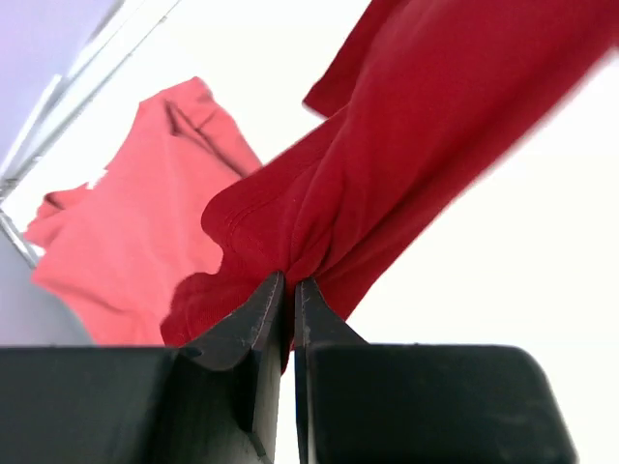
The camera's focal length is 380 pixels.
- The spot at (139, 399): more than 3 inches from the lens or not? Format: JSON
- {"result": false}
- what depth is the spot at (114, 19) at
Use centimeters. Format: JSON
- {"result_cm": 39.6}
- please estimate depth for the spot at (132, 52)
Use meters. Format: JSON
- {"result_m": 0.400}
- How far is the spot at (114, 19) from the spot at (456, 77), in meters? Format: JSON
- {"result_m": 0.406}
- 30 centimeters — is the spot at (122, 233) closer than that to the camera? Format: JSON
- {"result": false}
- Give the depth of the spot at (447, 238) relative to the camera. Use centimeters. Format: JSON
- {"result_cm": 35.2}
